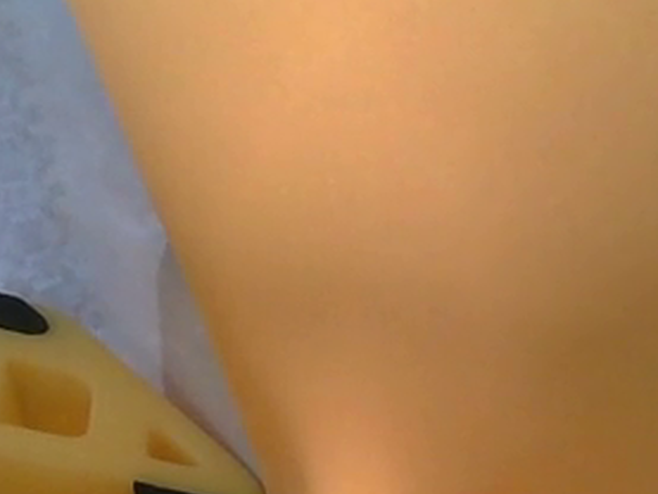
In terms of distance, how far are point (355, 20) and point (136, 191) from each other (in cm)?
4.4

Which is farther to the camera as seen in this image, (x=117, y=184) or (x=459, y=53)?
(x=117, y=184)

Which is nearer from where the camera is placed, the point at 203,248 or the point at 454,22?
the point at 454,22

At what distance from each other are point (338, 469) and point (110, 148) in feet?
0.142

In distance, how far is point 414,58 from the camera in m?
0.064

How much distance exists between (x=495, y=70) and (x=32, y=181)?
8.5 centimetres

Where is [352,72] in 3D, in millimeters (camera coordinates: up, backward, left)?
(12, -69, -2)

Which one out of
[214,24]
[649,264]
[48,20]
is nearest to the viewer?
[649,264]

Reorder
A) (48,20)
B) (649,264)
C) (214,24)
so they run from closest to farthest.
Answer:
(649,264) → (214,24) → (48,20)

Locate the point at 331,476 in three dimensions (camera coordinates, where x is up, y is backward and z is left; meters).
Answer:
(-0.023, -0.091, 0.000)

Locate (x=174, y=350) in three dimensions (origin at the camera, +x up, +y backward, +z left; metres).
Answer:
(-0.012, -0.110, 0.018)

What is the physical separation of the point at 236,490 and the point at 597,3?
0.068m

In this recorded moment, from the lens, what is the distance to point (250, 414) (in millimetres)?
101

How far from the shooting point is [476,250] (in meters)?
0.064

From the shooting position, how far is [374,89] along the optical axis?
0.068 metres

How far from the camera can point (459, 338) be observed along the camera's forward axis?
6.9 centimetres

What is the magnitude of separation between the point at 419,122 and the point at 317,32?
0.012m

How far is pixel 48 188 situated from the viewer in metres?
0.124

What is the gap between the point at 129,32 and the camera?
0.093 meters

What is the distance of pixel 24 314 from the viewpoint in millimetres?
112

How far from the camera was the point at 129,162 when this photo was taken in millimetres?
103

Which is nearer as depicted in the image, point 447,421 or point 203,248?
point 447,421
